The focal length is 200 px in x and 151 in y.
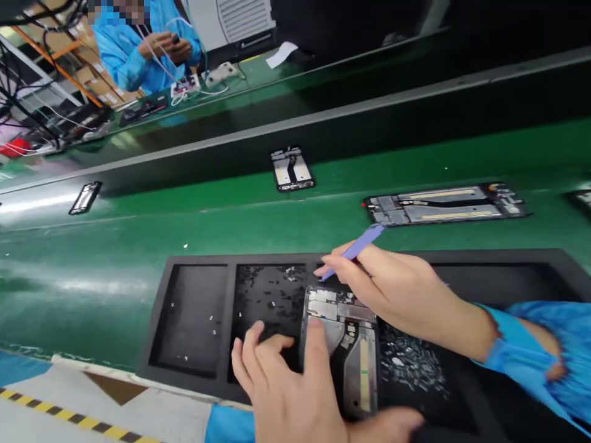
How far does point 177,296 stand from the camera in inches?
11.21

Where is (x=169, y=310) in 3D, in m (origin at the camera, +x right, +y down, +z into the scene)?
(-0.203, 0.195, 0.271)

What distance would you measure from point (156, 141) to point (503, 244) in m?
2.47

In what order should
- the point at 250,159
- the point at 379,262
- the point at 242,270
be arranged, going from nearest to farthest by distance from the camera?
the point at 379,262 → the point at 242,270 → the point at 250,159

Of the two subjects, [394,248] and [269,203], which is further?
[269,203]

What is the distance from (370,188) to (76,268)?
2.205 feet

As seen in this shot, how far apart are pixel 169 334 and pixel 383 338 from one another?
0.29 m

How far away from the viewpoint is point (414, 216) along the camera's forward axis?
36.7cm

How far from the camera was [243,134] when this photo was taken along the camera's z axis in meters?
0.55

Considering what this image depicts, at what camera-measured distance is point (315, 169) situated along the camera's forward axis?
1.471 feet

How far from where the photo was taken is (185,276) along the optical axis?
0.996 ft

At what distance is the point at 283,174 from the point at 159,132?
199.6 centimetres

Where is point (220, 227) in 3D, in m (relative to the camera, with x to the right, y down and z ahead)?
(-0.150, 0.016, 0.369)

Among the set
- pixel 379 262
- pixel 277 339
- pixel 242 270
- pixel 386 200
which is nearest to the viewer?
pixel 379 262

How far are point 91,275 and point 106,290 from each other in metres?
0.07

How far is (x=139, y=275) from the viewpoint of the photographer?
0.31 meters

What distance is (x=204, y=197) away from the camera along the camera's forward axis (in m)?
0.42

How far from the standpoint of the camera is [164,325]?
260 mm

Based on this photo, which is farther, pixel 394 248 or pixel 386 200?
pixel 386 200

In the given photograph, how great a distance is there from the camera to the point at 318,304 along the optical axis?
26.1cm

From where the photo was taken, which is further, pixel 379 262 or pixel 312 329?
pixel 312 329

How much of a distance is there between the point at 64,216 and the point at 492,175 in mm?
1009

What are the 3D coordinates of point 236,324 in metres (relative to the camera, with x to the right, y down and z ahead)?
(-0.085, 0.196, 0.267)
